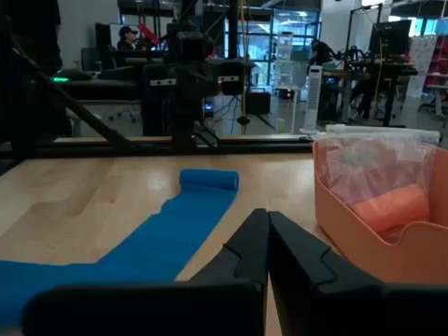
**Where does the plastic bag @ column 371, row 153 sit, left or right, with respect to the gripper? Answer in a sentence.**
To center on the plastic bag @ column 371, row 153, the arm must translate right.

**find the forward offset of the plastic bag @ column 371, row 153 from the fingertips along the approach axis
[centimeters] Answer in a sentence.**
Projected onto the approach axis, the distance from the fingertips to the plastic bag @ column 371, row 153 comes to 31.4 centimeters.

